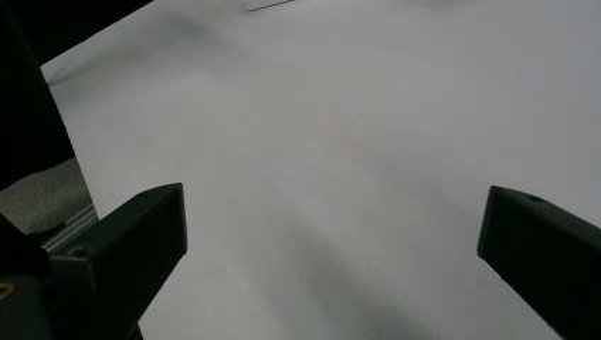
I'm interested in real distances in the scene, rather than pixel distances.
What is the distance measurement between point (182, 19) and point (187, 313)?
0.39 meters

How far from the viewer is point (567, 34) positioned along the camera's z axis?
201mm

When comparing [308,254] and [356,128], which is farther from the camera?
[356,128]

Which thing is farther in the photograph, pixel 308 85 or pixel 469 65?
pixel 308 85

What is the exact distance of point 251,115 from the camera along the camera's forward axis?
0.25 meters

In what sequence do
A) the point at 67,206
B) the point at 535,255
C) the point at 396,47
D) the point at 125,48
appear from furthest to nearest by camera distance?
the point at 67,206 → the point at 125,48 → the point at 396,47 → the point at 535,255

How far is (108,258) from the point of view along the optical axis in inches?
2.46

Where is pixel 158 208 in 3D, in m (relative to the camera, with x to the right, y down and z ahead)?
(-0.038, 0.010, 0.082)

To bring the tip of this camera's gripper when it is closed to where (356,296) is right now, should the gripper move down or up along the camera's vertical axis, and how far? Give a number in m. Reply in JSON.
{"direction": "down", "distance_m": 0.055}

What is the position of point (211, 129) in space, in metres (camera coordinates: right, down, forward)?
(-0.073, -0.033, 0.257)

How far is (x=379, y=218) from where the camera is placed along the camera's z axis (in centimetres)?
16.8

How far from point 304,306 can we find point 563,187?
139 millimetres

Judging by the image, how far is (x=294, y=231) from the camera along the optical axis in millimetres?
179

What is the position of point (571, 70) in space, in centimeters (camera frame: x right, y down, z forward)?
(16.4, -6.0, 18.5)

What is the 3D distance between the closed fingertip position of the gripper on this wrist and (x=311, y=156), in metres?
0.10

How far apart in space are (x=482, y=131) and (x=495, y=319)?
10.3 centimetres

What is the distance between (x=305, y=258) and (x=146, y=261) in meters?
0.10

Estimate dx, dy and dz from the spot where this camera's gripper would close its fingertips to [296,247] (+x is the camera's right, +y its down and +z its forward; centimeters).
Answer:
(-1.1, 3.7, 6.0)

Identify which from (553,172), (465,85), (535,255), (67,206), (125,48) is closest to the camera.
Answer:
(535,255)

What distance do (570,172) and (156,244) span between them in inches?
7.33

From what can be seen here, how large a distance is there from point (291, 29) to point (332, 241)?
0.23 metres

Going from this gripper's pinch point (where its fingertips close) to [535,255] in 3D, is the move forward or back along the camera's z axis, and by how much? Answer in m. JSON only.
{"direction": "back", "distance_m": 0.041}

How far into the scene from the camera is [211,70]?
31.3cm

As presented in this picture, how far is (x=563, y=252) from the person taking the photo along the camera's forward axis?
6.4 centimetres

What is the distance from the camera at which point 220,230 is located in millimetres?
195

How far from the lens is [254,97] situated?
0.871 ft

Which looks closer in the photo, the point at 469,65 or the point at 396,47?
the point at 469,65
